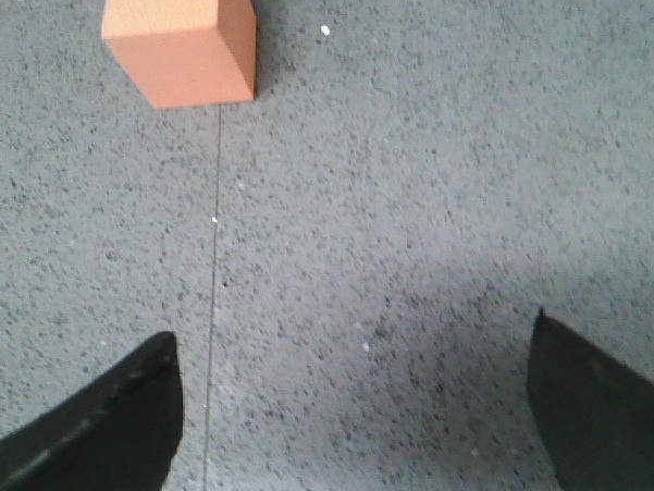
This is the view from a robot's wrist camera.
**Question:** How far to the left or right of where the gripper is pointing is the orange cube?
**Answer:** Left 8.4 centimeters

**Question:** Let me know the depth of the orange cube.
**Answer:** Approx. 26.2 centimeters

